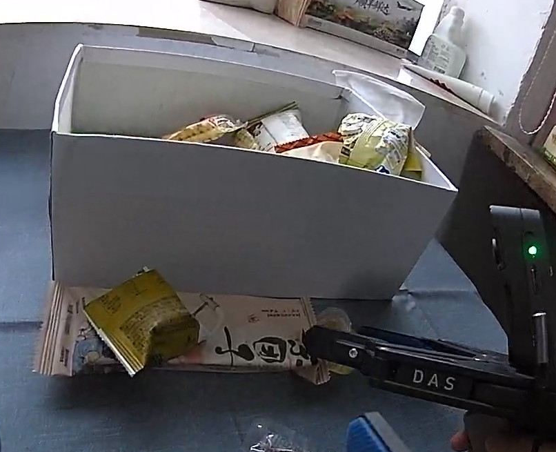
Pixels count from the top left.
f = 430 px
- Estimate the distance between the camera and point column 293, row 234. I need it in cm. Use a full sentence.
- Looking through the camera, point column 293, row 234 is about 28.7 centimeters away.
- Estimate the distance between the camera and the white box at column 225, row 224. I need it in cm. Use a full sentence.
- Looking through the camera, the white box at column 225, row 224 is about 26.3 centimeters away.
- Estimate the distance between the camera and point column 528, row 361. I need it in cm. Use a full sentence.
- Looking through the camera, point column 528, row 361 is about 17.4 centimeters away.
